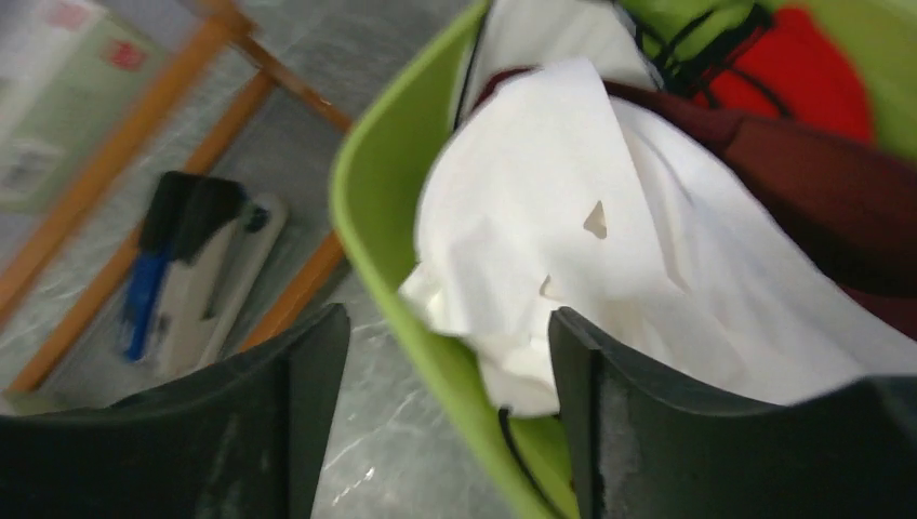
<question>Operator question: is the maroon garment at <835, 189> on the right of the gripper? True or false?</question>
<answer>True.</answer>
<question>gripper pushed 3 inches where it points... still short of the maroon garment at <835, 189>? True or false?</question>
<answer>False.</answer>
